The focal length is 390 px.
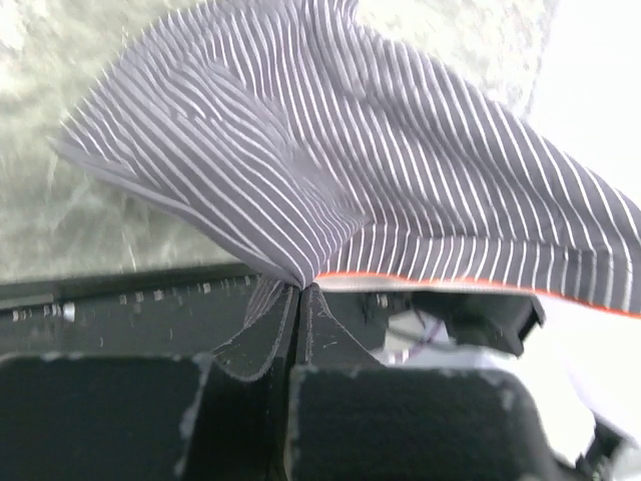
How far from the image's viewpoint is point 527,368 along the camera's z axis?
0.426 m

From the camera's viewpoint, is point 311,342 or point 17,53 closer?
point 311,342

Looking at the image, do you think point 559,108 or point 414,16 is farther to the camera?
point 559,108

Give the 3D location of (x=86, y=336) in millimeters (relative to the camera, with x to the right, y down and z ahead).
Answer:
(-160, 64, 267)

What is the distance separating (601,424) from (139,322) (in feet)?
1.884

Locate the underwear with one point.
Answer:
(331, 160)

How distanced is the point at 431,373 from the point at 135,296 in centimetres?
28.8

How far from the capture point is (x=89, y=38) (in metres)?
0.224

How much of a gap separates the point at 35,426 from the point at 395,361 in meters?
0.539

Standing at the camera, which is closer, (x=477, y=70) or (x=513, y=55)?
(x=477, y=70)

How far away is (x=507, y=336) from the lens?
1.313 ft

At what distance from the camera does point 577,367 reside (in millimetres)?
639

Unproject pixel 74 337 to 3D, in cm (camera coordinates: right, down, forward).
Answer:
(-16.5, 6.3, 26.1)

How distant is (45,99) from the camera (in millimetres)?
218

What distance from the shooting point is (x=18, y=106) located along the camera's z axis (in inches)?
8.34

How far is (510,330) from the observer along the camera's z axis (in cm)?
40.2

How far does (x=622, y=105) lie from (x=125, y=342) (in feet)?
2.316

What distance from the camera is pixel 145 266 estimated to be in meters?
0.282
